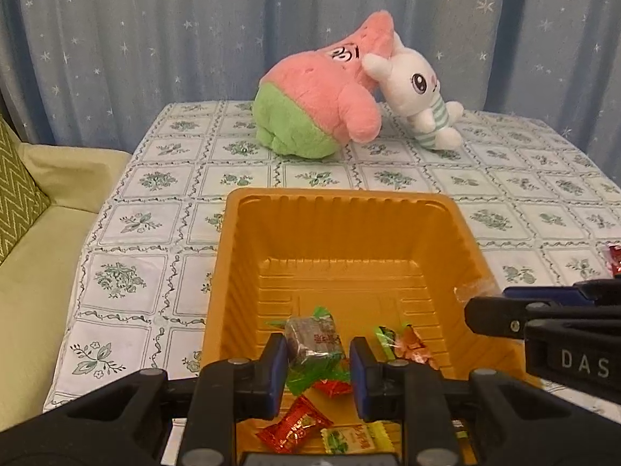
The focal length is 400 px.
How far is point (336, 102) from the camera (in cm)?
46.2
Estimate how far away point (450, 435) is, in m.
0.067
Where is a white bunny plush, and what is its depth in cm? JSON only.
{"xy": [407, 80], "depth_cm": 49.5}
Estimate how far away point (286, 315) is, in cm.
33.4
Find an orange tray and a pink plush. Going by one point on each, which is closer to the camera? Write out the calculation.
Orange tray: at (377, 257), depth ≈ 39.0 cm
Pink plush: at (329, 85), depth ≈ 46.4 cm
Comparison: 39.0 < 46.4
Closer to the camera: orange tray
